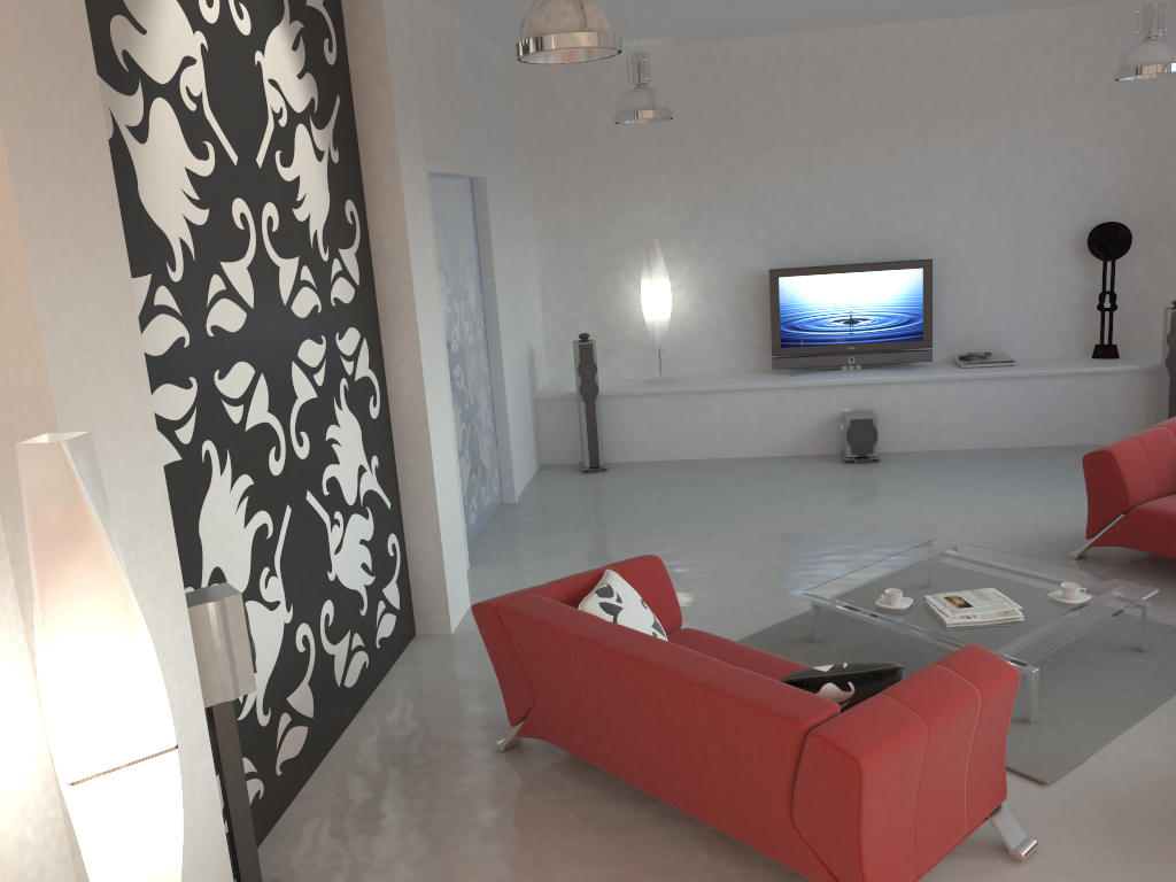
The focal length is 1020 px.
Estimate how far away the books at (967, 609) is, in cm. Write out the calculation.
Opposite edges: (932, 611), (1017, 604)
Physical size ≈ 38.4 cm
Apparent size = √((1017 - 932)² + (611 - 604)²) = 85 px
Depth = focal length × physical size / apparent size = 1020 × 38.4 / 85 = 460.8 cm
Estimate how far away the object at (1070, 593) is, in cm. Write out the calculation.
Opposite edges: (1050, 592), (1088, 601)
Physical size ≈ 17.6 cm
Apparent size = √((1088 - 1050)² + (601 - 592)²) = 39 px
Depth = focal length × physical size / apparent size = 1020 × 17.6 / 39 = 460.3 cm
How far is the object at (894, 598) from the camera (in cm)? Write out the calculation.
Opposite edges: (875, 601), (913, 601)
Physical size ≈ 17.3 cm
Apparent size = 913 - 875 = 38 px
Depth = focal length × physical size / apparent size = 1020 × 17.3 / 38 = 464.4 cm
